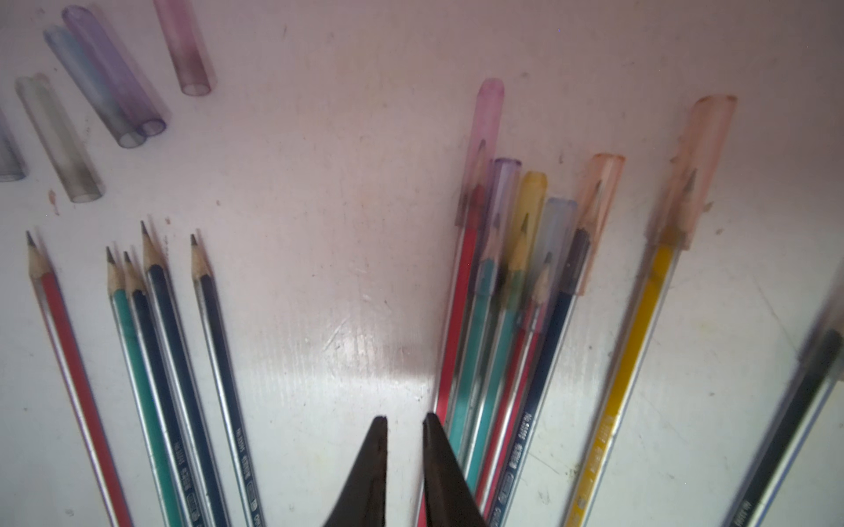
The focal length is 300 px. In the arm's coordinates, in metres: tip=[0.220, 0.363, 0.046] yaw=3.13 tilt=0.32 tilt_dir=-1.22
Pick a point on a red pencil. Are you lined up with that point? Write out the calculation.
Red pencil: pixel (103, 471)
Where the gripper would land: (420, 373)
Gap right in the image ≈ -0.168 m
Gap up in the image ≈ -0.064 m
Image right, in the arm's axes = (cos(yaw), sin(yaw)) = (cos(3.13), sin(3.13)) = (-1.000, 0.012)
Image up, in the arm's axes = (-sin(yaw), cos(yaw)) = (-0.012, -1.000)
Move = gap right * image right + gap up * image up = -0.168 * (-1.000, 0.012) + (-0.064) * (-0.012, -1.000) = (0.169, 0.062) m
Target = tip + move = (0.220, 0.363) + (0.169, 0.062) = (0.389, 0.425) m
Length of the move = sqrt(0.169^2 + 0.062^2) = 0.180 m
Lined up (within 0.02 m)? 0.180 >= 0.02, so no
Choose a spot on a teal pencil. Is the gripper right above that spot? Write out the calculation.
Teal pencil: pixel (154, 438)
Where the gripper would land: (420, 373)
Gap right in the image ≈ -0.131 m
Gap up in the image ≈ -0.039 m
Image right, in the arm's axes = (cos(yaw), sin(yaw)) = (cos(3.13), sin(3.13)) = (-1.000, 0.012)
Image up, in the arm's axes = (-sin(yaw), cos(yaw)) = (-0.012, -1.000)
Move = gap right * image right + gap up * image up = -0.131 * (-1.000, 0.012) + (-0.039) * (-0.012, -1.000) = (0.131, 0.037) m
Target = tip + move = (0.220, 0.363) + (0.131, 0.037) = (0.351, 0.400) m
Length of the move = sqrt(0.131^2 + 0.037^2) = 0.136 m
Lined up (within 0.02 m)? 0.136 >= 0.02, so no
